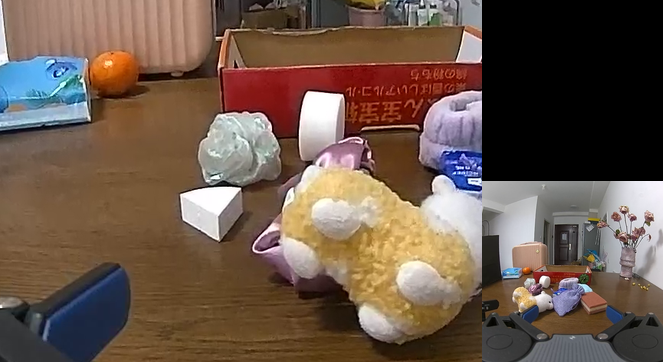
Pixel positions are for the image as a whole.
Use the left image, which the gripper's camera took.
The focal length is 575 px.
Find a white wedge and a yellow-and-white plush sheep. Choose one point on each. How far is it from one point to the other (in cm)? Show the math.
White wedge: at (210, 209), depth: about 36.9 cm
Yellow-and-white plush sheep: at (387, 251), depth: about 25.6 cm
Difference in the image plane: about 10.1 cm
Depth difference = 36.9 - 25.6 = 11.3 cm
Distance = sqrt(difference in the image plane^2 + depth difference^2) = sqrt(10.1^2 + 11.3^2) = 15.2 cm
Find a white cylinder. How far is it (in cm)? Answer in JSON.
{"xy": [321, 114], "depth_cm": 46.0}
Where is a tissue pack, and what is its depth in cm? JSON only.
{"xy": [31, 94], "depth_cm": 55.7}
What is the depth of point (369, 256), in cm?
25.7
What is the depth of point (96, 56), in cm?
73.9
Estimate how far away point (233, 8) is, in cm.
496.9
